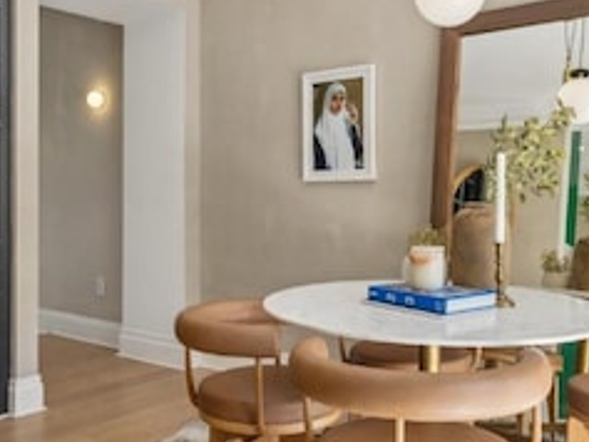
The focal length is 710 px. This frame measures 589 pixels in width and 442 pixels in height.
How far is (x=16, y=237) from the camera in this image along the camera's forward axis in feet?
12.3

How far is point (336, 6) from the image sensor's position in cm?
409

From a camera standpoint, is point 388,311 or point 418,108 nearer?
point 388,311

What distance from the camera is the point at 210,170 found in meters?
4.75

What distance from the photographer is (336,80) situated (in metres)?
4.07

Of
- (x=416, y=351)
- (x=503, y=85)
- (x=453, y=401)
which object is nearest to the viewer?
(x=453, y=401)

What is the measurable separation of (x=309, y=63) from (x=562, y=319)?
8.34 ft

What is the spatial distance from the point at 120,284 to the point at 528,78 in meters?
3.37

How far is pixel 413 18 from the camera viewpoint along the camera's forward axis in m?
3.78

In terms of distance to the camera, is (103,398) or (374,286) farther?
(103,398)

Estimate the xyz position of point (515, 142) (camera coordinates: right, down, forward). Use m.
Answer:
(1.01, -0.36, 3.24)

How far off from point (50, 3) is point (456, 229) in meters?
3.09

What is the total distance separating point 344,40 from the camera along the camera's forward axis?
4067 mm

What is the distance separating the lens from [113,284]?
5436 millimetres

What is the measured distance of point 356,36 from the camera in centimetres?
401

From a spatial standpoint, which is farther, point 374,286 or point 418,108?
point 418,108

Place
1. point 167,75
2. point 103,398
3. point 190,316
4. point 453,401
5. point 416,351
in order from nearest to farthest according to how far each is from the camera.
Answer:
point 453,401 → point 190,316 → point 416,351 → point 103,398 → point 167,75

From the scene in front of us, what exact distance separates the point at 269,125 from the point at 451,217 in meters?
1.39

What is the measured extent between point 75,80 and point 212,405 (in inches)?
160

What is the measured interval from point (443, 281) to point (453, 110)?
4.58ft

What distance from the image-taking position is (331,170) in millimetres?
4118

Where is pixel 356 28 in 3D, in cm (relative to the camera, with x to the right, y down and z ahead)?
(35, -109, 401)

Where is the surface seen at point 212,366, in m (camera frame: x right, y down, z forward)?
(-0.55, 0.97, 4.75)
